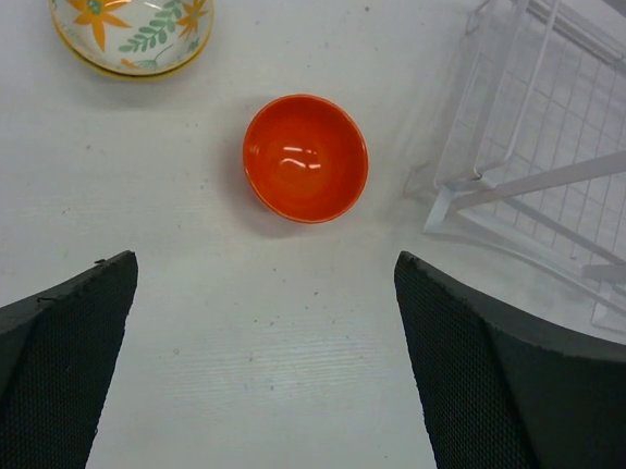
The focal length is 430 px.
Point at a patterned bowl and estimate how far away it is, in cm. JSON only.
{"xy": [131, 7], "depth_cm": 36.8}
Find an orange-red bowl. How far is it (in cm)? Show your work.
Location: (305, 150)
Edge pixels: (305, 95), (305, 222)
Apparent size = 222 - 95 = 127 px
Physical size ≈ 10.9 cm
Depth = focal length × physical size / apparent size = 430 × 10.9 / 127 = 36.9 cm
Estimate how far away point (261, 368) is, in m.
0.38
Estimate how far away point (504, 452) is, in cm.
8.0
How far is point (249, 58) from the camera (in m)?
0.42
